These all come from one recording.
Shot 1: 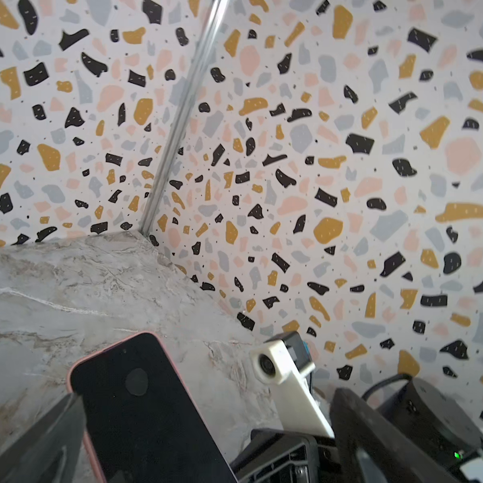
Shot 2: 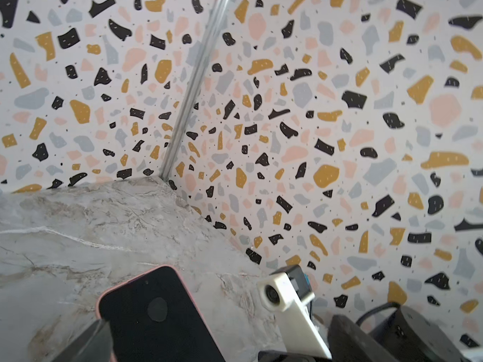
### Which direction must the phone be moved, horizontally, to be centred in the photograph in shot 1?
right

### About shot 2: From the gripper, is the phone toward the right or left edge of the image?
left

